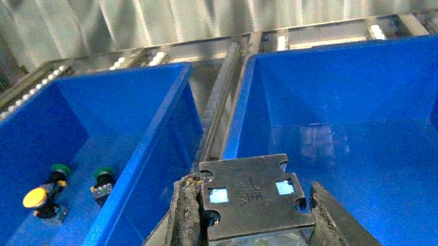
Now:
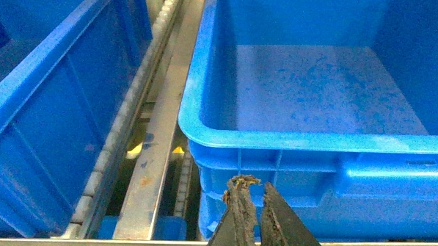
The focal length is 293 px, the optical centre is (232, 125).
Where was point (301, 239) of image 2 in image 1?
on the gripper
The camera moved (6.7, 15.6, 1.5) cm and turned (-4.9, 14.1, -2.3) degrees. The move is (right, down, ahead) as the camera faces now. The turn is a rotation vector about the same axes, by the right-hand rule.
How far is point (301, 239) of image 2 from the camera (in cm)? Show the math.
In image 1: it moves with the camera, so can't triangulate
Estimated depth ≈ 7.2 cm
